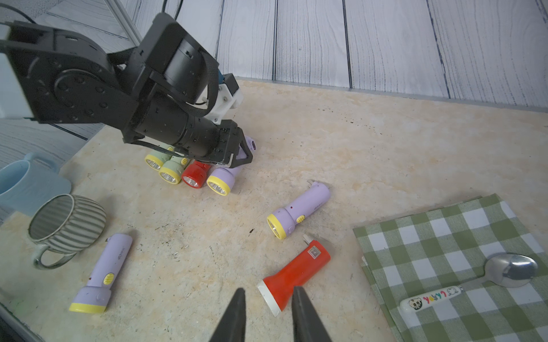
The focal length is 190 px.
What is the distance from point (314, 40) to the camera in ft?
1.59

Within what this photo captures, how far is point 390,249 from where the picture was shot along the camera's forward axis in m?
0.29

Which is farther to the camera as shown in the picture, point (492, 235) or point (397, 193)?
point (397, 193)

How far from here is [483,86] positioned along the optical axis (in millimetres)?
397

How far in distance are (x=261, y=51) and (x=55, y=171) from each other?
61.4cm

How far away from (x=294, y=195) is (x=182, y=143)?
0.706 feet

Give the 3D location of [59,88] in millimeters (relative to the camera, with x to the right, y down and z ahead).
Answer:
(-171, -71, 155)

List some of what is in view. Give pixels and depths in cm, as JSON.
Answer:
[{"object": "counter", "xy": [385, 132], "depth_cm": 41.5}, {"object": "white-rimmed flashlight", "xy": [293, 275], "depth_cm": 27.6}]

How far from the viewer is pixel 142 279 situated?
13.32 inches

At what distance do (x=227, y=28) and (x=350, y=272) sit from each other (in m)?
0.65

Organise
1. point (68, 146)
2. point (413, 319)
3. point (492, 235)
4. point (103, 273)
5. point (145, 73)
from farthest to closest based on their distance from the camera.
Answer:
1. point (68, 146)
2. point (103, 273)
3. point (492, 235)
4. point (413, 319)
5. point (145, 73)

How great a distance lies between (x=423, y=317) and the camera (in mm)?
244

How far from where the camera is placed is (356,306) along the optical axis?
273 millimetres

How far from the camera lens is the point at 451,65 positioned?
0.40 m

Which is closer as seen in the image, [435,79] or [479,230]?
[479,230]

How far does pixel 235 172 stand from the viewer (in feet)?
1.30

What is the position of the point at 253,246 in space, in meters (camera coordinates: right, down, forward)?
(-0.031, 0.105, 0.338)

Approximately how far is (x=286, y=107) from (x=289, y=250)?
1.132 ft
